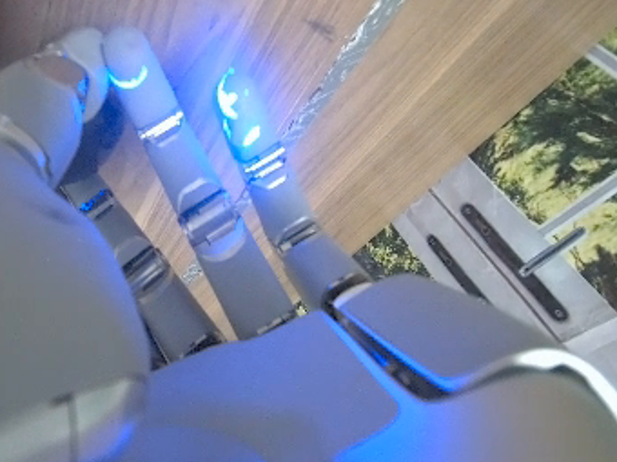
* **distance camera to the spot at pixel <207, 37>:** 0.175 m
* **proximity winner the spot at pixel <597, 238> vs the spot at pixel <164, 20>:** the spot at pixel <164, 20>
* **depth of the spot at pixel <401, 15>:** 0.240 m
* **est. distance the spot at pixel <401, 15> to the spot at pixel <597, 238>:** 0.282 m
